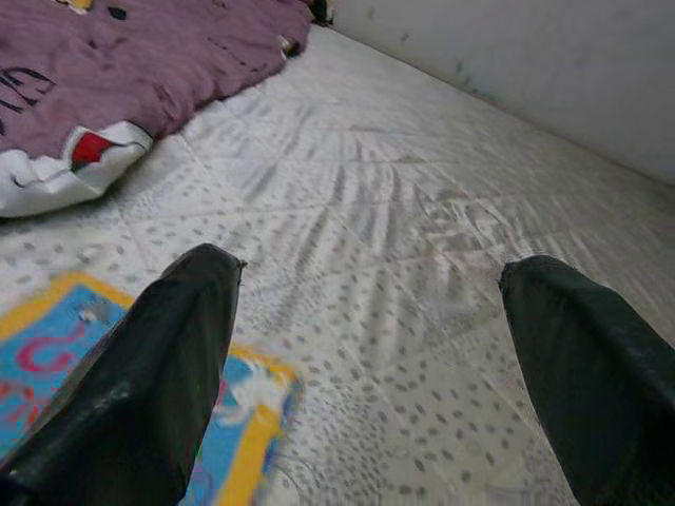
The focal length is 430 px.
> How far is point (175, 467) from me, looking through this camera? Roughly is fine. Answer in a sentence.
It's 7 centimeters away.
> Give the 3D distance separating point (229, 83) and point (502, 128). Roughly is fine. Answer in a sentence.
It comes to 76 centimeters.
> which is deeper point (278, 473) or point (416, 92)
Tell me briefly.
Point (416, 92).
